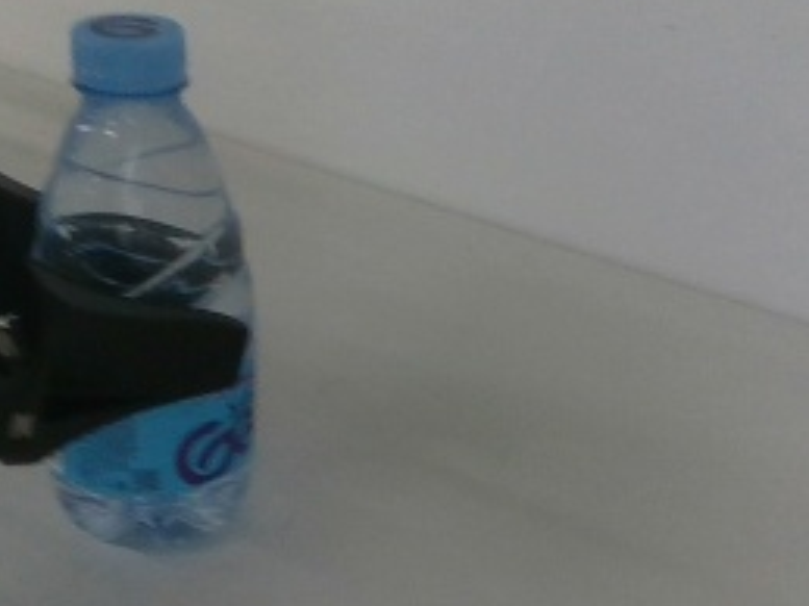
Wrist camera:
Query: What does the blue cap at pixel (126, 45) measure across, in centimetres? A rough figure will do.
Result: 3 centimetres
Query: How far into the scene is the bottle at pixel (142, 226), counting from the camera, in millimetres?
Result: 395 millimetres
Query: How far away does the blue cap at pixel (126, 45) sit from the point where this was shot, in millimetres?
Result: 383 millimetres
